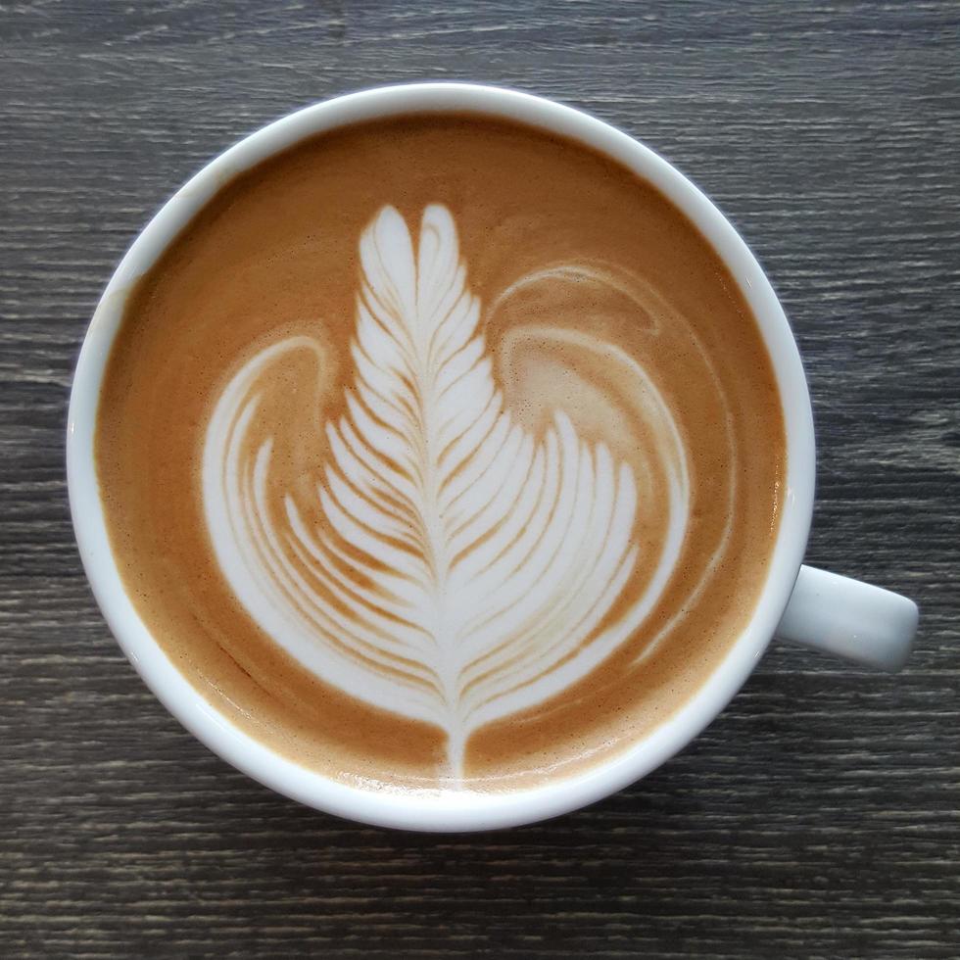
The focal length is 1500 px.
For the white ceramic cup, the width is one hundred five millimetres.
A grasp on the cup handle requires a jaw opening of about eleven millimetres.
A gripper closing on the coffee needs an opening of about ninety-seven millimetres.
The distance between the lens and the coffee is two hundred fifteen millimetres.
